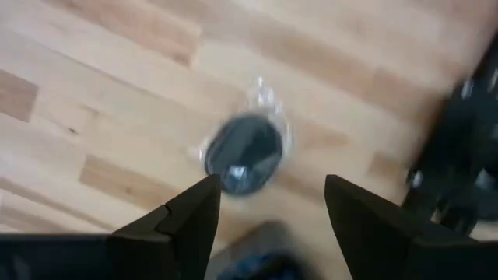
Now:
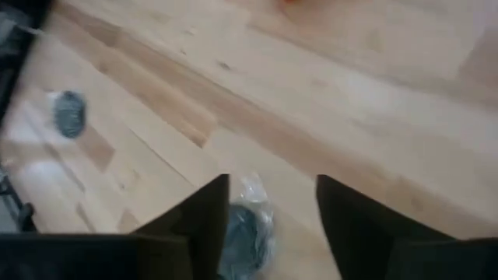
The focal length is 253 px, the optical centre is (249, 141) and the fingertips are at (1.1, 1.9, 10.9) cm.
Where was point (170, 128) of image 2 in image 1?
[133, 46]
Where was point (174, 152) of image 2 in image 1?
[149, 75]
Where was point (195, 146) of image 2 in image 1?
[179, 65]
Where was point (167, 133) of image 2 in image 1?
[131, 53]
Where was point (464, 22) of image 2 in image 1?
out of view
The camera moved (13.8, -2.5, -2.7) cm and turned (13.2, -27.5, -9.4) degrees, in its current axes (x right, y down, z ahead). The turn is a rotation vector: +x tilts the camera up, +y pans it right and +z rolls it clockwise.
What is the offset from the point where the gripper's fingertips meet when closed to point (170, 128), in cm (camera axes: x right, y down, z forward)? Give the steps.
In image 1: (133, 46)
Lens distortion: small
Without the rotation = (133, 46) rotated by (-13.2, 27.5, 9.4) degrees = (274, 108)
Disparity in x = 274 - 170 = 104 px
Pixels from centre = 274 - 249 = 25 px
Depth = (focal length × move right - pixels from centre × move ahead) / disparity = (253 × 13.8 - 25 × (-2.7)) / 104 = (3491.4 - (-67.5)) / 104 = 3558.9 / 104 = 34.2 cm
Right of the camera = (x - centre x) × depth / focal length = (170 - 249) × 34.2 / 253 = -10.7 cm
Down from the camera = (y - centre y) × depth / focal length = (128 - 141) × 34.2 / 253 = -1.8 cm
Offset = (right, down, depth) - fingertips = (-10.7, -1.8, 34.2) - (1.1, 1.9, 10.9) = (-11.8, -3.7, 23.3) cm
Between the fingers? no
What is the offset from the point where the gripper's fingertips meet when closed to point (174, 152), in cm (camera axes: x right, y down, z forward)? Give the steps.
In image 1: (149, 75)
Lens distortion: small
Without the rotation = (149, 75) rotated by (-13.2, 27.5, 9.4) degrees = (283, 133)
Disparity in x = 283 - 174 = 109 px
Pixels from centre = 283 - 249 = 34 px
Depth = (focal length × move right - pixels from centre × move ahead) / disparity = (253 × 13.8 - 34 × (-2.7)) / 109 = (3491.4 - (-91.8)) / 109 = 3583.2 / 109 = 32.9 cm
Right of the camera = (x - centre x) × depth / focal length = (174 - 249) × 32.9 / 253 = -9.8 cm
Down from the camera = (y - centre y) × depth / focal length = (152 - 141) × 32.9 / 253 = 1.4 cm
Offset = (right, down, depth) - fingertips = (-9.8, 1.4, 32.9) - (1.1, 1.9, 10.9) = (-10.9, -0.5, 22.0) cm
Between the fingers? no
